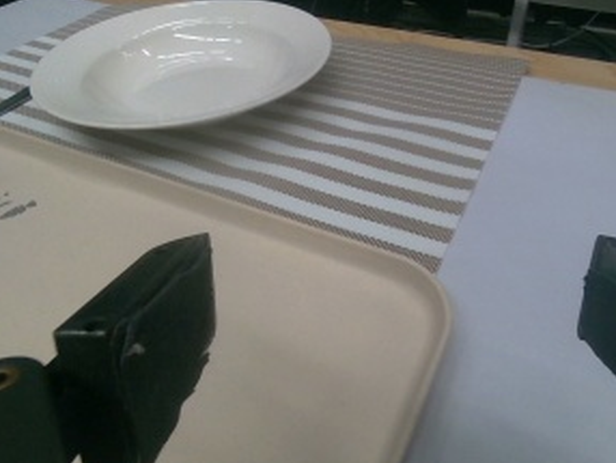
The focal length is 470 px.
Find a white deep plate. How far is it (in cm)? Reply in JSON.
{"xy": [182, 63], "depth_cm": 39.4}
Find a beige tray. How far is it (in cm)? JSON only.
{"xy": [302, 410], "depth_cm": 18.2}
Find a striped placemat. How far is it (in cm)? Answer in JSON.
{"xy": [356, 156], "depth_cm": 30.2}
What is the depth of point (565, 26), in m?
1.879
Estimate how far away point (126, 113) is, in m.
0.322
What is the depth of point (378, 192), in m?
0.276
